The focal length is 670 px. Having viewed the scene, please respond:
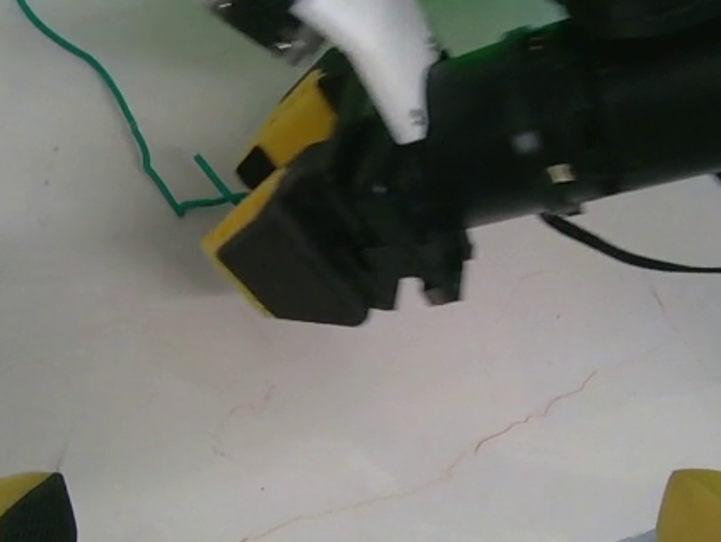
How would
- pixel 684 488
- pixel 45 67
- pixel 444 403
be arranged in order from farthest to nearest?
pixel 444 403 → pixel 45 67 → pixel 684 488

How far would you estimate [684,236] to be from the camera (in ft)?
1.447

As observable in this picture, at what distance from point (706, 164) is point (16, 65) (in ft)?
0.874

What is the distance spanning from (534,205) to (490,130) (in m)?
0.029

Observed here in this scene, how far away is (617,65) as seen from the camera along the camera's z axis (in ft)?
0.561

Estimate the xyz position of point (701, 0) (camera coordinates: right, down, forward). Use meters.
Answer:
(0.075, -0.059, 0.145)

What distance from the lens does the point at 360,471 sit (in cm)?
29.1

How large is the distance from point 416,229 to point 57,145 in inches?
6.56

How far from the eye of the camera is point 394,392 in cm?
31.0

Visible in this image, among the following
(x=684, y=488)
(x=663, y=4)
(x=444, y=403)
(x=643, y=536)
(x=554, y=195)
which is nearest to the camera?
(x=684, y=488)

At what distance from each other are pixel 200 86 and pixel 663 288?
299 millimetres

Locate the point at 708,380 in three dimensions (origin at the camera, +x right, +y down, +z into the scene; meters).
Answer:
(0.211, 0.067, 0.407)

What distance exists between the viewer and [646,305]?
0.404 metres

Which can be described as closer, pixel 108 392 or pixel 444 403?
pixel 108 392

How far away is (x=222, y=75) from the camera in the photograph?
1.060 feet

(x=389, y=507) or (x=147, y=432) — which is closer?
(x=147, y=432)

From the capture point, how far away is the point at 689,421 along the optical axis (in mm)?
389

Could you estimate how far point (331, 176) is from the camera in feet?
0.652

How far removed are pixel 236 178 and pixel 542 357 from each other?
0.602 ft

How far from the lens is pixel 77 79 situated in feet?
0.952

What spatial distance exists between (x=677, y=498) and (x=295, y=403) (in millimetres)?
210

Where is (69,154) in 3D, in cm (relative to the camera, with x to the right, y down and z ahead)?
(-12.3, -4.9, 27.8)

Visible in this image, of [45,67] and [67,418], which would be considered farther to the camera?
[45,67]
